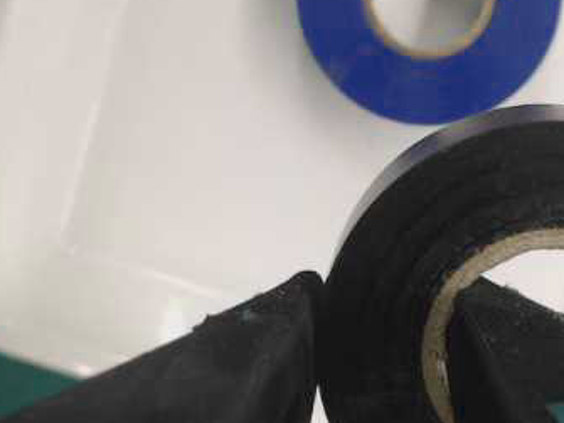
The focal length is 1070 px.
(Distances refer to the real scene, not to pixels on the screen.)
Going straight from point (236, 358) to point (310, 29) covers 19.4 centimeters.
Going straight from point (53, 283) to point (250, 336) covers 20.7 centimeters.
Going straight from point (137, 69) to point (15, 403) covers 23.3 centimeters.
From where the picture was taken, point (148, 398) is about 11.2 centimeters away.
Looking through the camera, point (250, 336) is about 13.4 centimeters away.
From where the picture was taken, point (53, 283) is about 33.1 centimeters away.
